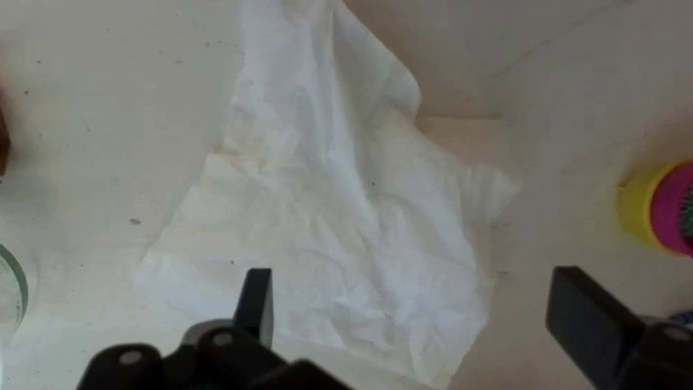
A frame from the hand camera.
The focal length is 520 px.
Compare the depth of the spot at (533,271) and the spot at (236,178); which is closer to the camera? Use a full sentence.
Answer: Of the two, the spot at (533,271) and the spot at (236,178), the one nearest the camera is the spot at (236,178).
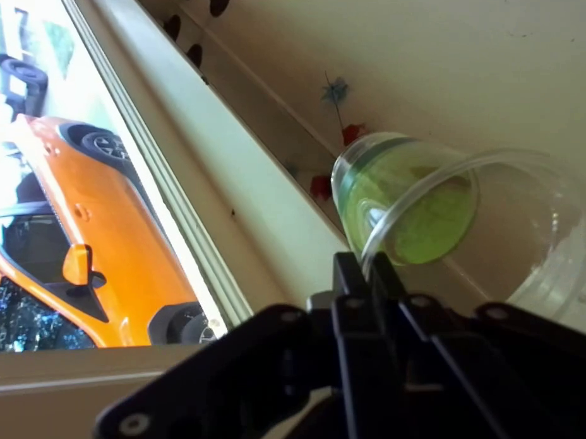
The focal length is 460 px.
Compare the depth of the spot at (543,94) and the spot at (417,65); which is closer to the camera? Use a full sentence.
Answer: Of the two, the spot at (543,94) and the spot at (417,65), the one nearest the camera is the spot at (543,94).
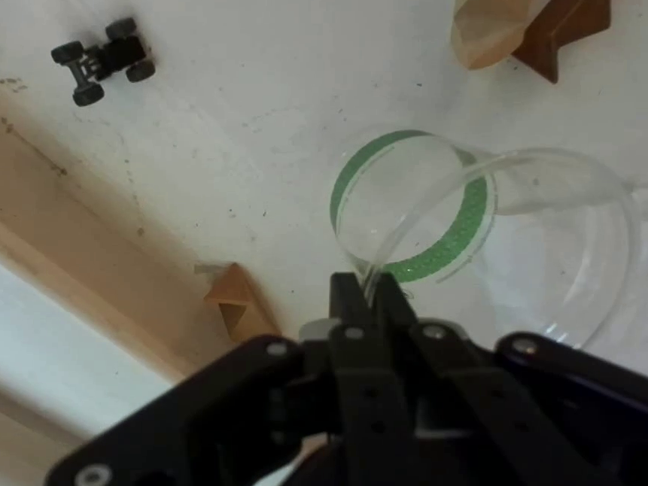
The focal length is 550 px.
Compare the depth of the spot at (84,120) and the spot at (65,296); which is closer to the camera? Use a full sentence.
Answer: Of the two, the spot at (84,120) and the spot at (65,296), the one nearest the camera is the spot at (65,296).
